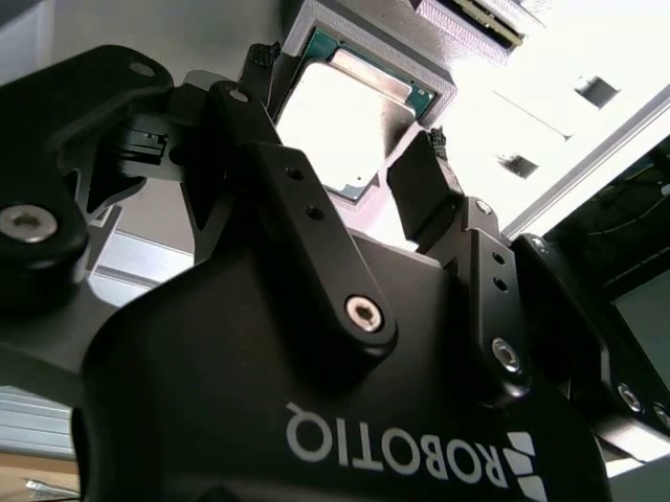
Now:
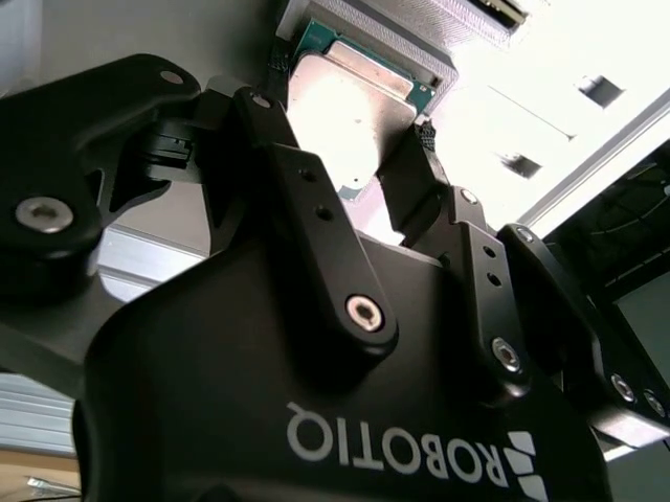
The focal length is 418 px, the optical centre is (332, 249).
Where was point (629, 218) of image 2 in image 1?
[627, 218]
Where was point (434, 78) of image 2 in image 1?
[434, 93]
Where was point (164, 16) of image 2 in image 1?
[169, 33]
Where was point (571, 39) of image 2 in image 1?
[567, 54]
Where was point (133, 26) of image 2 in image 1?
[138, 43]
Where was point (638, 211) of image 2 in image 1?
[635, 212]
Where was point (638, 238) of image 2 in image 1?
[635, 239]
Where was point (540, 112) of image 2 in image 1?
[538, 124]
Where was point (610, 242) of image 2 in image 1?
[608, 242]
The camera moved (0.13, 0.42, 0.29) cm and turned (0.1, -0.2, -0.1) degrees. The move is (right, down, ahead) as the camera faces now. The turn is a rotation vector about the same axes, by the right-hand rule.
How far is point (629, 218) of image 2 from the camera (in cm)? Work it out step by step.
Match in image 1: (627, 218)
Lens distortion: small
With the camera's turn undone = (627, 218) rotated by (-0.1, 0.2, 0.1) degrees = (629, 219)
Shift in y = 219 - 218 = 1 px, too small to triangulate
Depth by eye ~ 135.7 cm
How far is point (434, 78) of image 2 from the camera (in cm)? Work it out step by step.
Match in image 1: (434, 93)
Lens distortion: small
With the camera's turn undone = (434, 93) rotated by (-0.1, 0.2, 0.1) degrees = (436, 94)
Shift in y = 94 - 78 = 16 px
Pixels from centre = 94 - 249 = -155 px
Depth = (focal length * move down - pixels from centre * move ahead) / shift = (418 * 0.42 - (-155) * 0.29) / 16 = (175.56 - (-44.95)) / 16 = 220.51 / 16 = 13.8 cm
